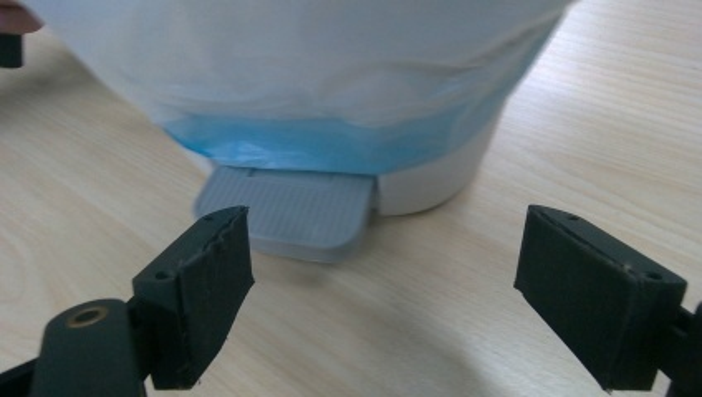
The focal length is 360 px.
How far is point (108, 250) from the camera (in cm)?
16.7
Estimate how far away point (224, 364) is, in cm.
13.6
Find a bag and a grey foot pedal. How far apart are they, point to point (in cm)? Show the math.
Bag: pixel (290, 85), depth ≈ 10.2 cm
Grey foot pedal: pixel (308, 205), depth ≈ 14.0 cm
Offset in the image plane ≈ 3.5 cm
Depth offset = 14.0 - 10.2 = 3.8 cm
Distance = √(offset in the image plane² + depth offset²) = √(3.5² + 3.8²) = 5.2 cm
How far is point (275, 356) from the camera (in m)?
0.136
